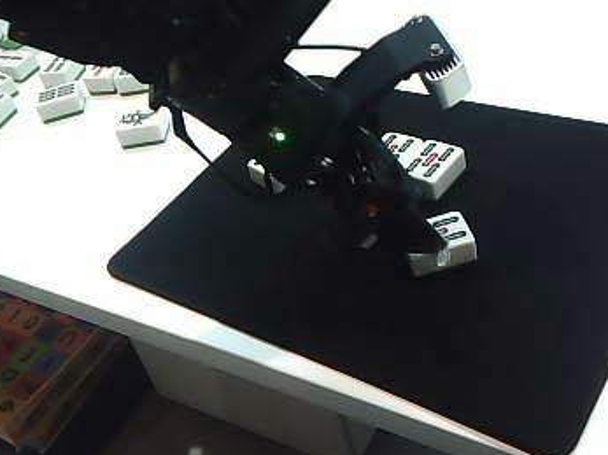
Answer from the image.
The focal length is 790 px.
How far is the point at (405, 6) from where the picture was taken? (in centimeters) Close to 83.2 cm.
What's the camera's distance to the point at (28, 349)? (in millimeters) Around 1371 mm.
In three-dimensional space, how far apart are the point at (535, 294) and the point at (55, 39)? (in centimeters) Roughly 32.0 cm.
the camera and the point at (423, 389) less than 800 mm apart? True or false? true
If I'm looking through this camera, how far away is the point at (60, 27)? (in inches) About 15.4 in.
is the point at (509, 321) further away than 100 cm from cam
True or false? false
